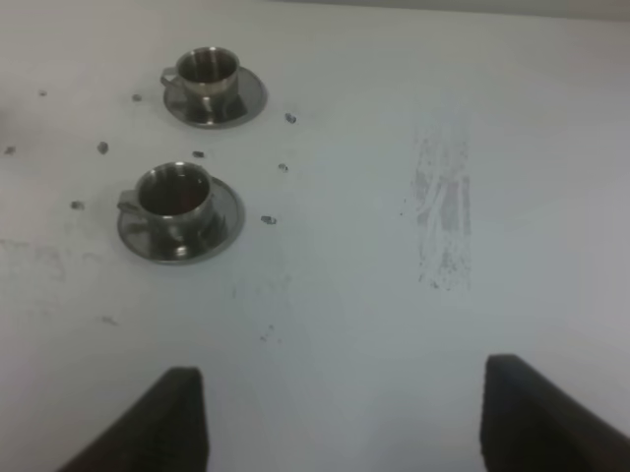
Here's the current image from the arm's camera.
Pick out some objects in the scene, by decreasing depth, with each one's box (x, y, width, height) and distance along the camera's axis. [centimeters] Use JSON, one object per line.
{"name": "metal saucer", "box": [163, 67, 104, 62], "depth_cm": 57.5}
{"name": "metal cup", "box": [160, 47, 80, 67], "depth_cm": 56.8}
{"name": "metal saucer", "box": [117, 178, 127, 87], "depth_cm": 47.1}
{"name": "metal cup", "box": [118, 162, 96, 81], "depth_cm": 46.4}

